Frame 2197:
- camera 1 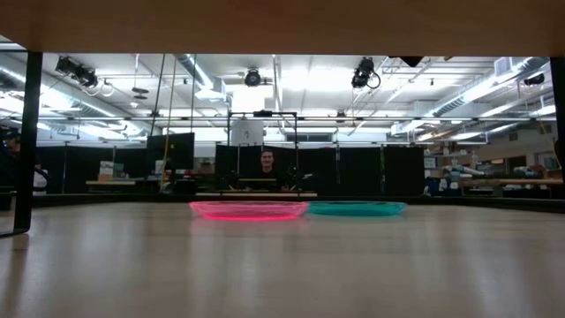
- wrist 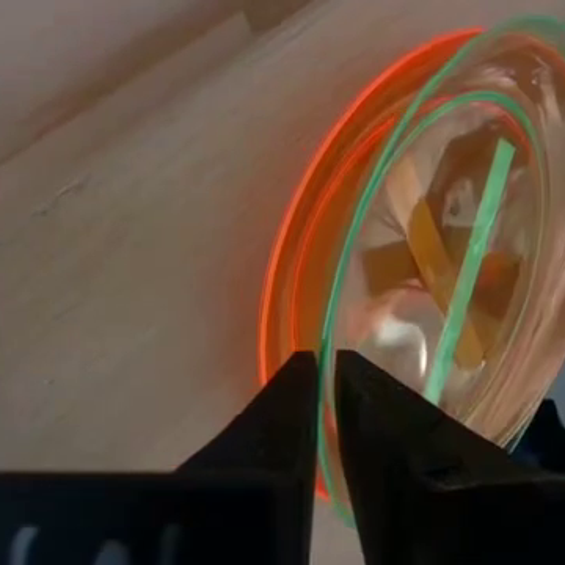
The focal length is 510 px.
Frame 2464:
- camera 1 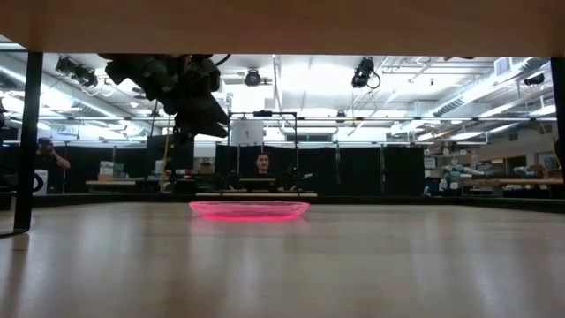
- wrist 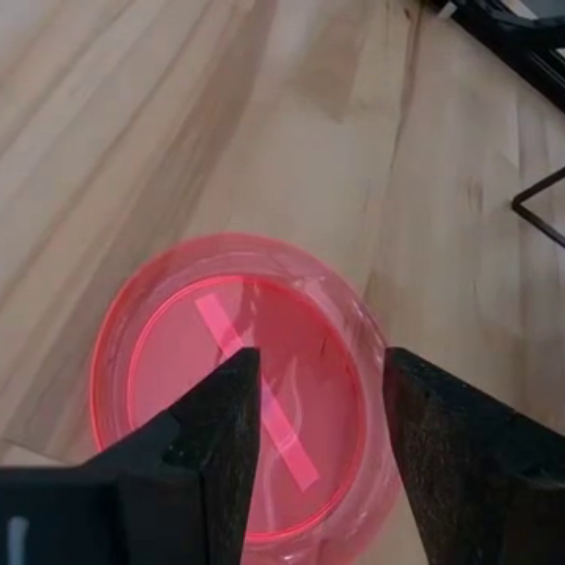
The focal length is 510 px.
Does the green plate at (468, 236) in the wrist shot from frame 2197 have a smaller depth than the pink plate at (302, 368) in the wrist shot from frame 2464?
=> Yep.
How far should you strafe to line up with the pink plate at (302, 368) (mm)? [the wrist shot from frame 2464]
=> Left by 2 mm.
